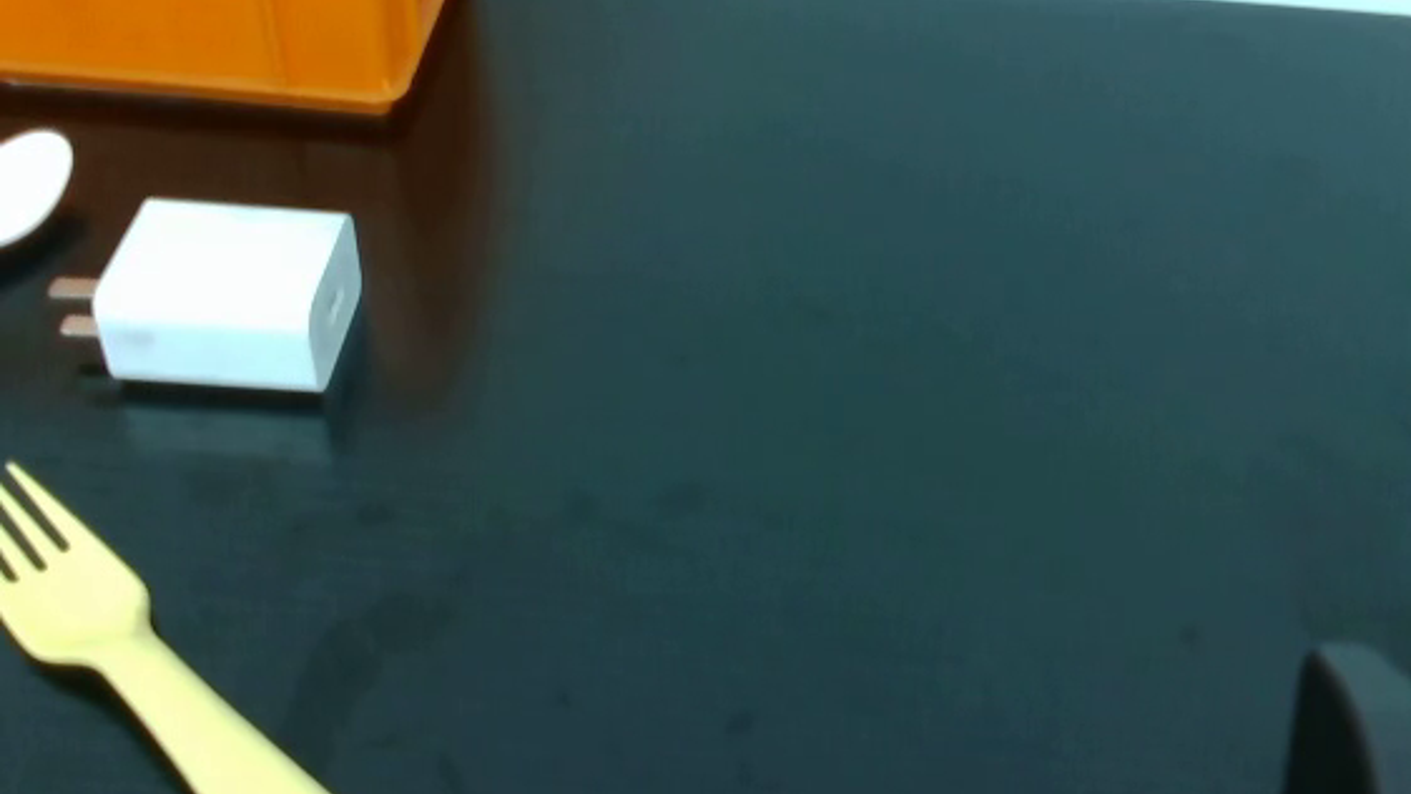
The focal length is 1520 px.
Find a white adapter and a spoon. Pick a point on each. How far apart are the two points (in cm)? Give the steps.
White adapter: pixel (214, 295), depth ≈ 39.2 cm
Spoon: pixel (36, 162), depth ≈ 45.4 cm
Gap across the image ≈ 8.6 cm
Depth gap = 45.4 - 39.2 = 6.2 cm
Distance = √(gap across the image² + depth gap²) = √(8.6² + 6.2²) = 10.6 cm
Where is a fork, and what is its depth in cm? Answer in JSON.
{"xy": [76, 604], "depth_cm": 34.4}
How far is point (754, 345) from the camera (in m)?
0.438
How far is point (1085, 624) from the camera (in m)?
0.372
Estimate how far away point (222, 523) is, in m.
0.370
